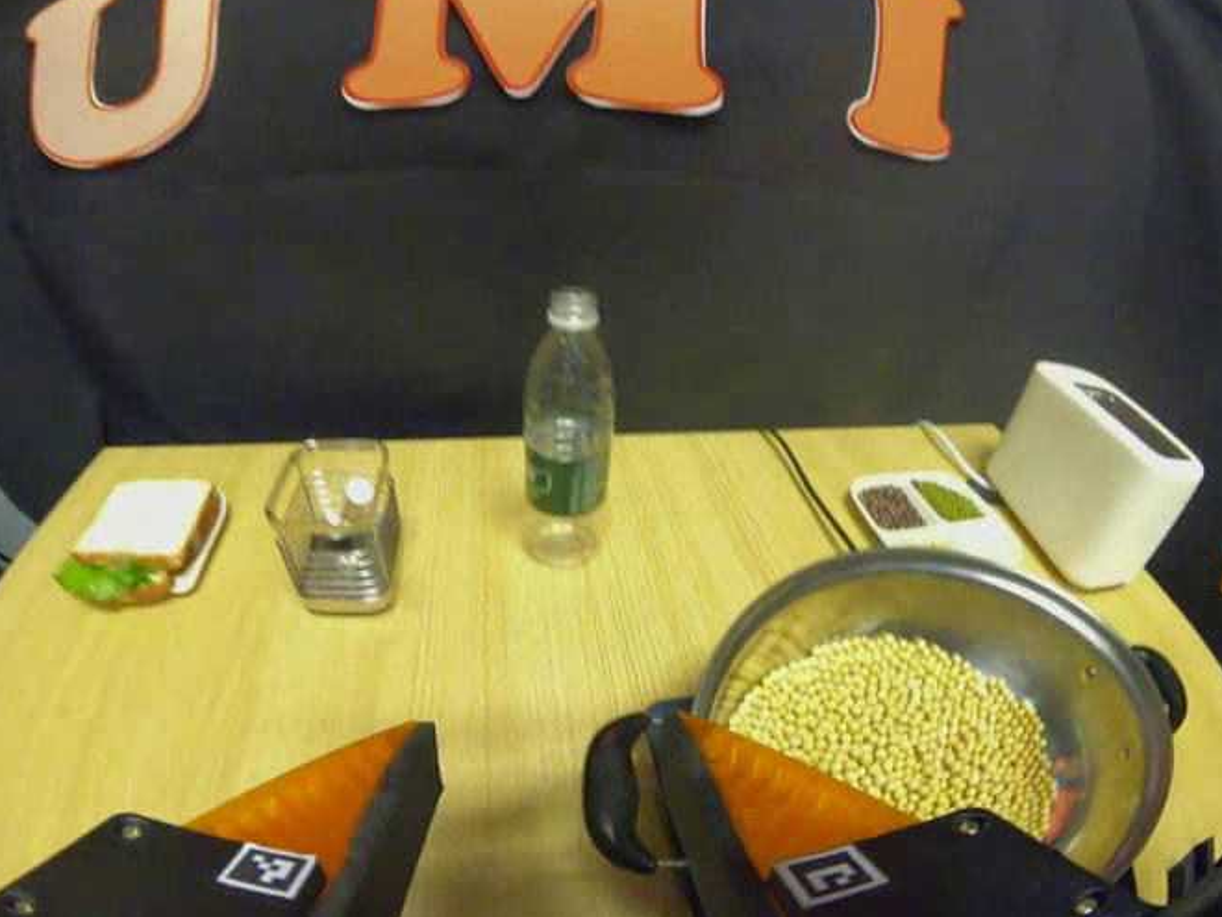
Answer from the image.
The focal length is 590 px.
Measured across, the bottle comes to 6.2 centimeters.
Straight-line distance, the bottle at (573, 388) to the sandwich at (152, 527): 36.7 centimeters.
